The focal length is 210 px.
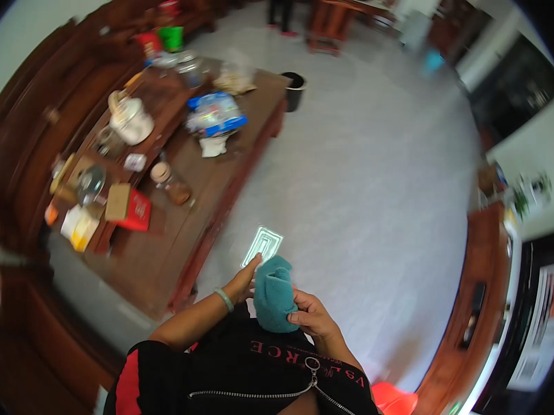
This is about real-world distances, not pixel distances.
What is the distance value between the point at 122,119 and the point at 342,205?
4.448 ft

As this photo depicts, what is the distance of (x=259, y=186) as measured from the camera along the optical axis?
1443 millimetres

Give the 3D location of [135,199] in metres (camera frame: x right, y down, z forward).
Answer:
(-0.496, -0.030, 0.627)

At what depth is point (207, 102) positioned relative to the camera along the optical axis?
0.81 m

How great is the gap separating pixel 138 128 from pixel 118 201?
294mm

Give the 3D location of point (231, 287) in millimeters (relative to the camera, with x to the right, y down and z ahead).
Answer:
(-99, 177, 440)

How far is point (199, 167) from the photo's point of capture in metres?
0.85

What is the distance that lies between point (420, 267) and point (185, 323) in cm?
163.6

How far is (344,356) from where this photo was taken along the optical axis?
325 millimetres

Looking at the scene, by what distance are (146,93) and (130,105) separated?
0.30m

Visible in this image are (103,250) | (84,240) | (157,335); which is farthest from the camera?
(103,250)

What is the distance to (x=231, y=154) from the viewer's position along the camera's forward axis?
35.33 inches

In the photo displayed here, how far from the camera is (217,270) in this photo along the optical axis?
1295mm

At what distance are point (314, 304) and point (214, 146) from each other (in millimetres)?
741

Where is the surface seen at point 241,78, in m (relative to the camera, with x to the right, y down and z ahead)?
(-0.161, -0.631, 0.888)

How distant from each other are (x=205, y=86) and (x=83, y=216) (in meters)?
0.77

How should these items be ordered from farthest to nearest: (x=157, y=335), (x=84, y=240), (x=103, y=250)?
(x=103, y=250)
(x=84, y=240)
(x=157, y=335)

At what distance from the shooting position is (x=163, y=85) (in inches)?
31.41

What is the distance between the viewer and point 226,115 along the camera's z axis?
2.514ft

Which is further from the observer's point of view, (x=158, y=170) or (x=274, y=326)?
(x=158, y=170)

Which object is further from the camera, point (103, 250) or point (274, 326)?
point (103, 250)

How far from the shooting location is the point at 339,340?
343 millimetres
